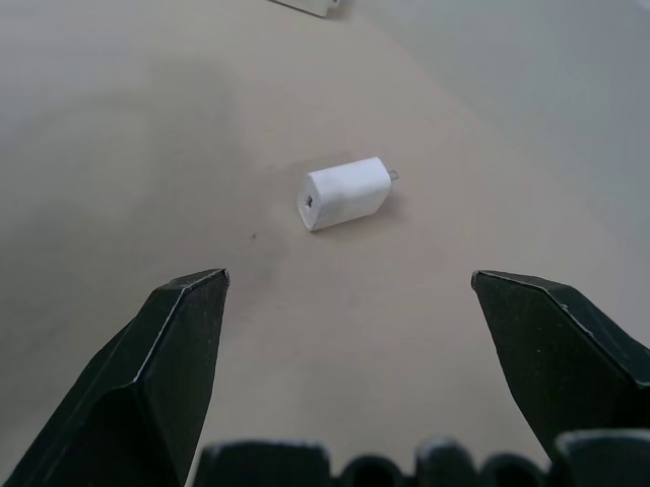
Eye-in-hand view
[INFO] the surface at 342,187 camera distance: 22 centimetres
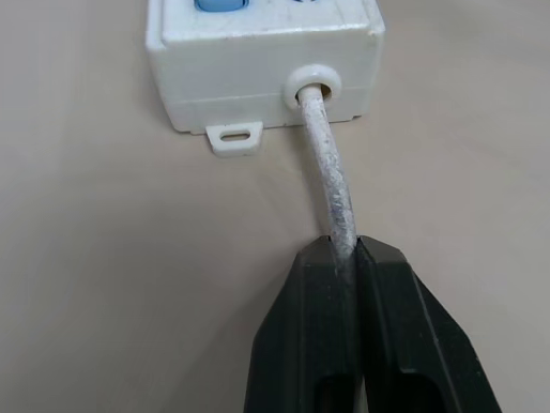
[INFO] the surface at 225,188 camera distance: 12 centimetres
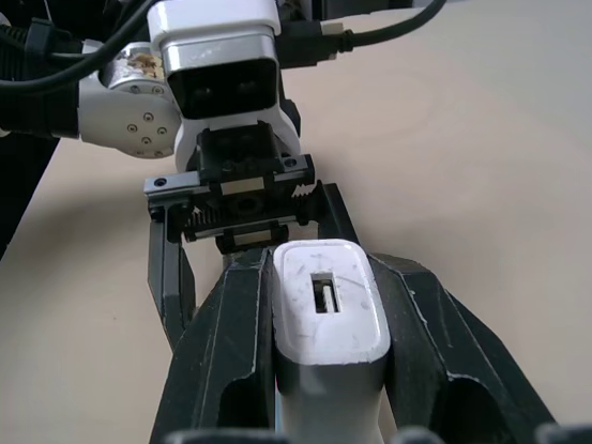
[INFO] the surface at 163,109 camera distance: 24 centimetres
